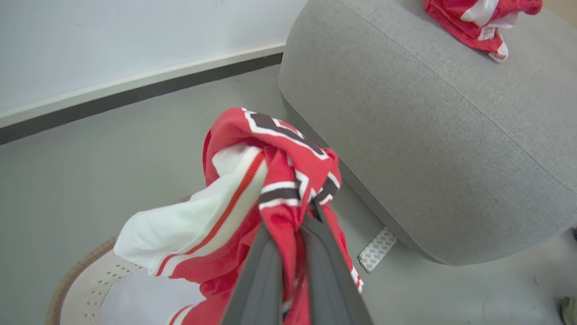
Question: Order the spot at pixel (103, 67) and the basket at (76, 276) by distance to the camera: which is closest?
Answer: The basket at (76, 276).

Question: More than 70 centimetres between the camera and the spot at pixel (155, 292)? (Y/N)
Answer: N.

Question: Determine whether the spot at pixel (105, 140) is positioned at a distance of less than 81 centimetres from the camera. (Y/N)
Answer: Y.

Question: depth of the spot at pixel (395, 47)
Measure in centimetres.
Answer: 32 centimetres.

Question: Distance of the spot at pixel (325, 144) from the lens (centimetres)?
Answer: 48 centimetres.

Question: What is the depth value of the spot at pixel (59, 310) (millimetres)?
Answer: 216 millimetres.

